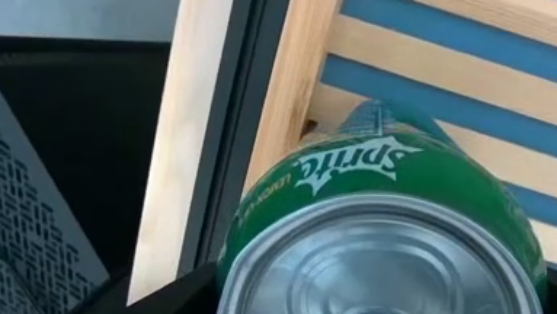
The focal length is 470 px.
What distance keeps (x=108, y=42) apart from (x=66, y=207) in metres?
0.296

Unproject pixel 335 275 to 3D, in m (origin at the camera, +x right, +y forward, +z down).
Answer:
(0.010, 0.078, 0.020)

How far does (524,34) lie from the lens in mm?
163

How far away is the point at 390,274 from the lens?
76mm

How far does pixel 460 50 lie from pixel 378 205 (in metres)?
0.118

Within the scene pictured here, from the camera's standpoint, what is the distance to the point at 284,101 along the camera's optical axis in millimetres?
175

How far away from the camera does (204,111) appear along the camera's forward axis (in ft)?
0.601

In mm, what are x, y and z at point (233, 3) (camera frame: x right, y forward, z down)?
(-15, 171, -53)

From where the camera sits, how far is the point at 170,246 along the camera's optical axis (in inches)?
8.02

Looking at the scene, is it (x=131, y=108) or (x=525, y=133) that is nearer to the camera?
(x=525, y=133)

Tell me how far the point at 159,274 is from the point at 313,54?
115 mm

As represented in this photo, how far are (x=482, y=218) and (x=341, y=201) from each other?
0.024m

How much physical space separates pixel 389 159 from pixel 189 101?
122 millimetres

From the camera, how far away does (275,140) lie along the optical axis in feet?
0.590

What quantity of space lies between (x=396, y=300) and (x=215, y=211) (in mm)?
126

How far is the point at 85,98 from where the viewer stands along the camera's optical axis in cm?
61.9

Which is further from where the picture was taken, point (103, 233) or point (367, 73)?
point (103, 233)

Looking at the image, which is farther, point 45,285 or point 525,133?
point 45,285

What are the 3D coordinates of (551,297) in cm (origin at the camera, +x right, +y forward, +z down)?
(5.2, 8.2, 2.7)

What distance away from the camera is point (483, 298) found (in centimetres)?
7.4

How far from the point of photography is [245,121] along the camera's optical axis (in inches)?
7.17

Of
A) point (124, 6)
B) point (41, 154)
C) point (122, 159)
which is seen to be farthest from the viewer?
point (124, 6)

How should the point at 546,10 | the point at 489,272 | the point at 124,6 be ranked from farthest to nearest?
the point at 124,6 > the point at 546,10 > the point at 489,272
